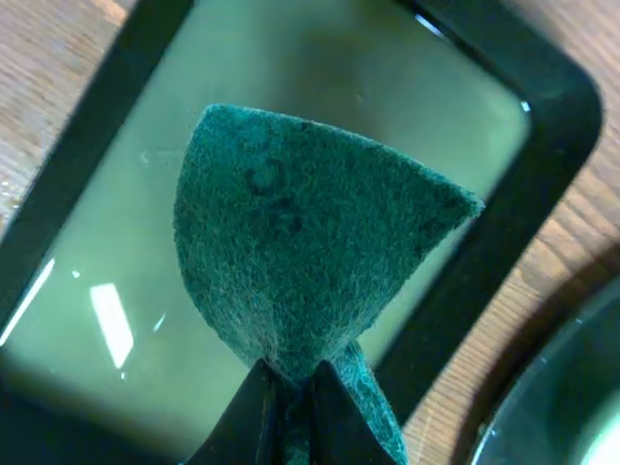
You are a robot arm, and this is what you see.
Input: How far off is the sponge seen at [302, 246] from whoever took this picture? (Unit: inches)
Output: about 3.3 in
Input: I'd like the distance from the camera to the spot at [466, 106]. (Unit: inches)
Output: about 8.5 in
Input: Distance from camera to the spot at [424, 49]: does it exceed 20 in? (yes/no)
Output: no
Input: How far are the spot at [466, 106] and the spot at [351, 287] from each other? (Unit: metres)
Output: about 0.165 m
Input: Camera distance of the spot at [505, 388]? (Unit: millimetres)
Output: about 239 mm
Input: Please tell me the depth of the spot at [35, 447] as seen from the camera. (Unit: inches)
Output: about 7.2 in
